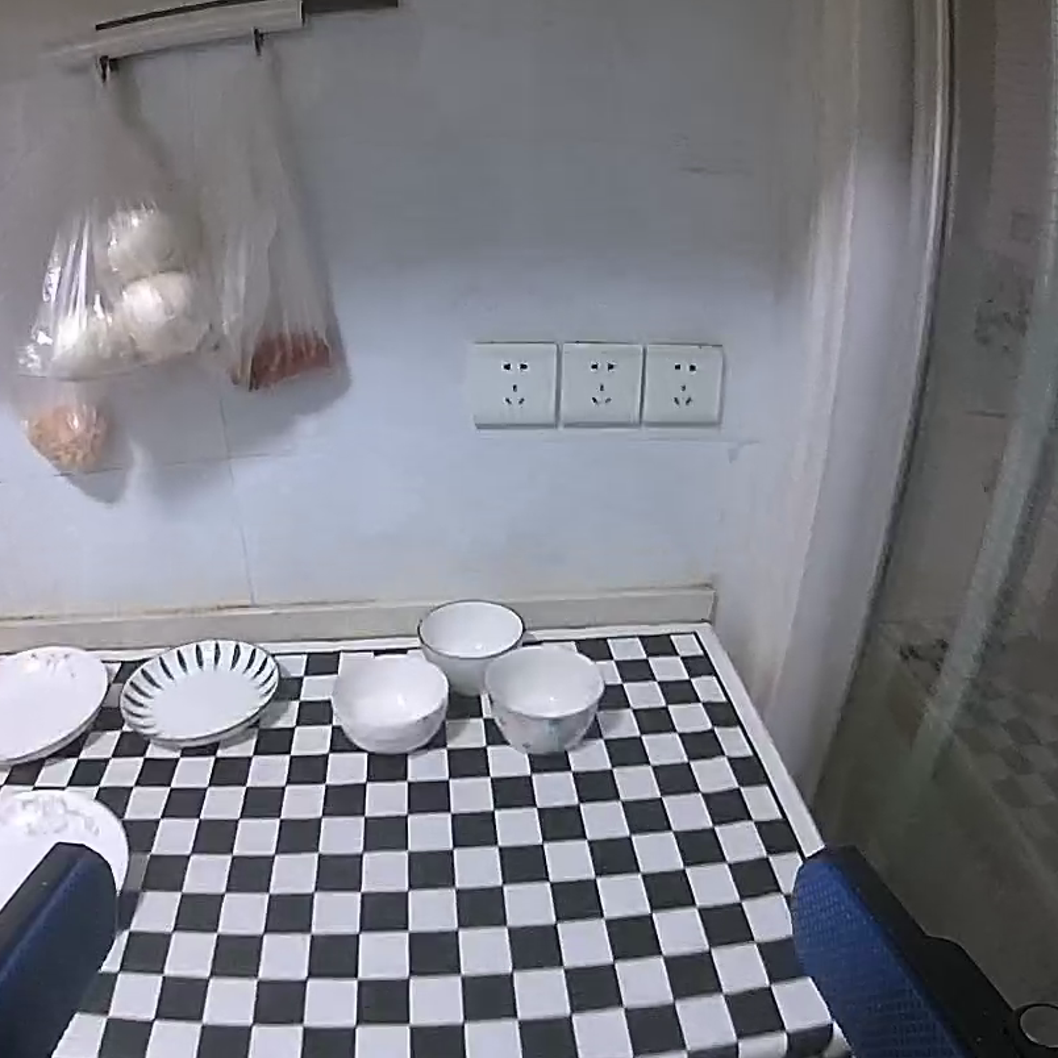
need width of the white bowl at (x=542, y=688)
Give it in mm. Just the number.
117
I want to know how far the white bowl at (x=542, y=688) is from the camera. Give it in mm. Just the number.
875
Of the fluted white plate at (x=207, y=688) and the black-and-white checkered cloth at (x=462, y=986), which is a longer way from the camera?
fluted white plate
